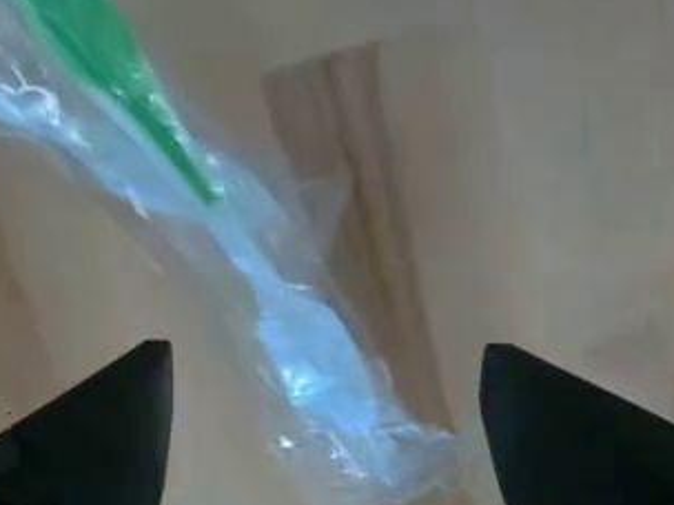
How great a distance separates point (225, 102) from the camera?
0.13 meters

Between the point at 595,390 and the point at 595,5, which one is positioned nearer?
the point at 595,390

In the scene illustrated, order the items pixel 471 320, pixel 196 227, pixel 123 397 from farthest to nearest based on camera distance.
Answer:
pixel 471 320
pixel 196 227
pixel 123 397

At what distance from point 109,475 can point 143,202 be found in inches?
2.62

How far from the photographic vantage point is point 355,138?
139mm

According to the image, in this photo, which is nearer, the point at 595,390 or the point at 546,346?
the point at 595,390

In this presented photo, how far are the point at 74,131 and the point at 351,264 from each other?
0.191 ft

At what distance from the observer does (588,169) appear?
154 millimetres

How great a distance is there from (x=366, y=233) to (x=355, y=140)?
0.73 inches

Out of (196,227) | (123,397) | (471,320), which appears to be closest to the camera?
(123,397)

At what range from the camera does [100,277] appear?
0.428ft

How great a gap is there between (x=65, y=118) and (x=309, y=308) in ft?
0.19

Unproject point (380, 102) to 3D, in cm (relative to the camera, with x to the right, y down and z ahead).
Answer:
(0.8, -2.8, 13.8)

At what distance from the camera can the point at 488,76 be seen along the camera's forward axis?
0.471ft

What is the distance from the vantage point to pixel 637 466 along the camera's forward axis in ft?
0.23

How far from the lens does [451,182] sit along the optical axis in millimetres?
146

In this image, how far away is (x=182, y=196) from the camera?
0.429 ft

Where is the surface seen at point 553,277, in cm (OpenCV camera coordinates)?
(4.5, 0.5, 15.7)

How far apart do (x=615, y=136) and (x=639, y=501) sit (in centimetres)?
9.9

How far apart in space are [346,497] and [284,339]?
0.128 feet

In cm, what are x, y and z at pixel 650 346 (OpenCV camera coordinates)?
(6.9, 2.1, 16.8)

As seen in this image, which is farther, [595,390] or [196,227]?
[196,227]

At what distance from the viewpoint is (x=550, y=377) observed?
0.09 m
